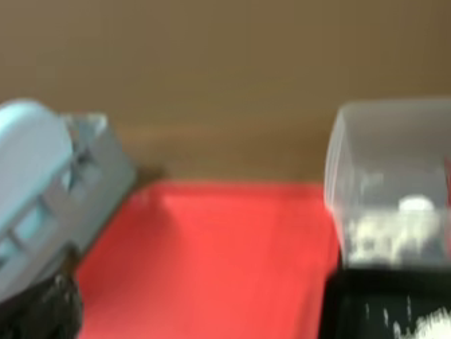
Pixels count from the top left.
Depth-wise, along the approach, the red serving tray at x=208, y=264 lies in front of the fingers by 319 millimeters.
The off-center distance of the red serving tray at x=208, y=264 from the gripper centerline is 95 millimeters left.
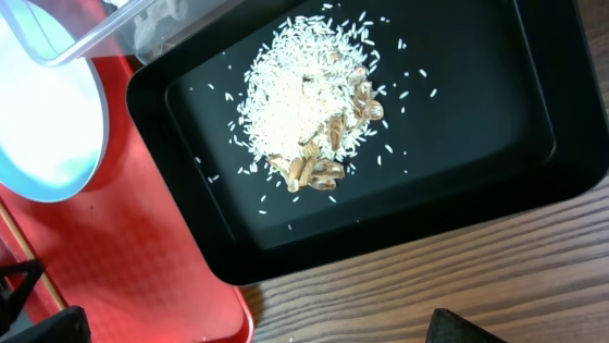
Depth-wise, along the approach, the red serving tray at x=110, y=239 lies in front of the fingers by 246 millimeters.
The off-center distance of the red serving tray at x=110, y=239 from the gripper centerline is 157 millimeters left.
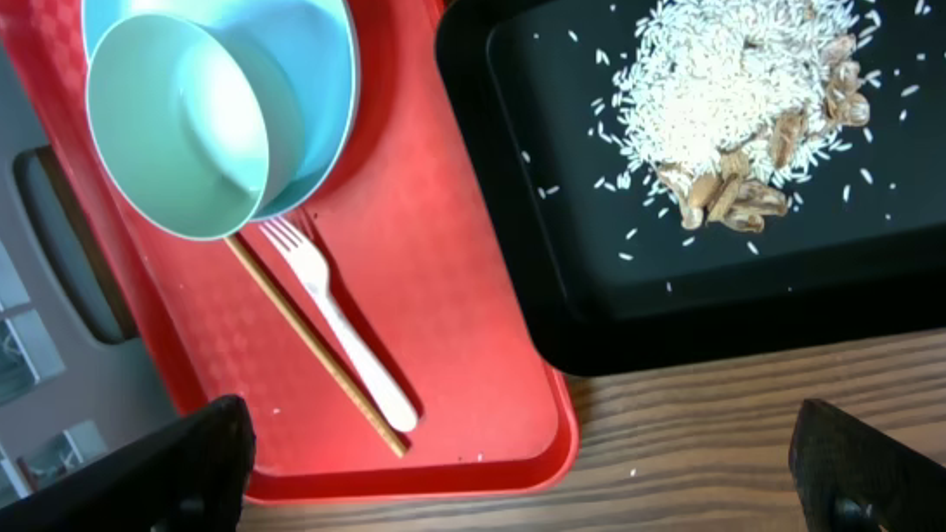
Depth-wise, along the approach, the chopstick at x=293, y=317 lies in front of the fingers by 229 millimeters.
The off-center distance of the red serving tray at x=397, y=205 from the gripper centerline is 72 millimeters left.
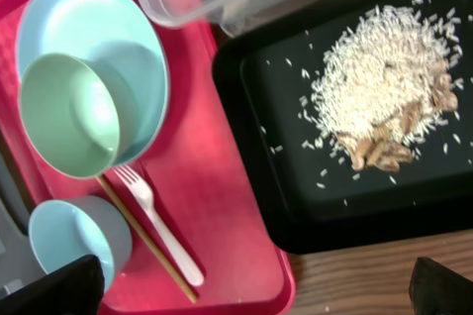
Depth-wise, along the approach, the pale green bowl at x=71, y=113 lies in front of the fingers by 263 millimeters.
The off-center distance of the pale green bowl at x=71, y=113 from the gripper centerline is 204 millimeters left.
